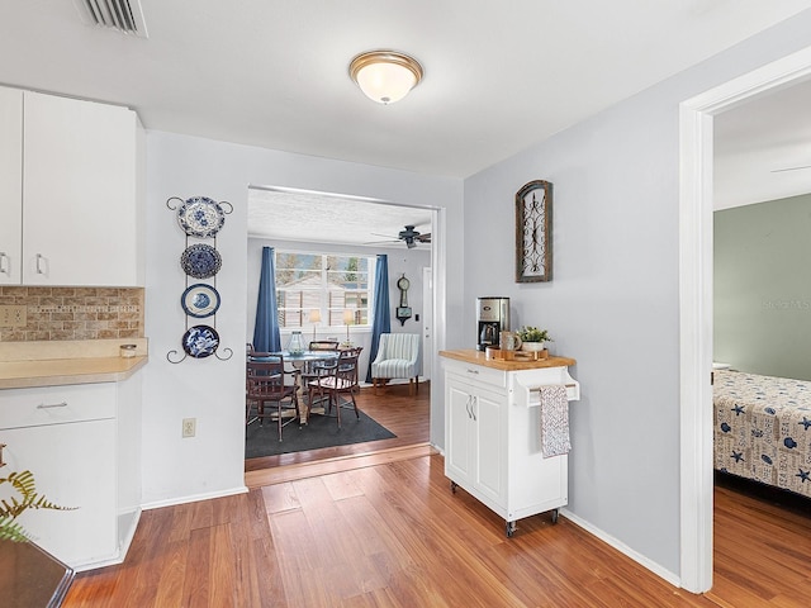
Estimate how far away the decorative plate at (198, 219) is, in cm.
272.3
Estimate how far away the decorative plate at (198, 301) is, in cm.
273.8
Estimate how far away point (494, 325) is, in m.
2.787
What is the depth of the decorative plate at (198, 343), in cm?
272.7
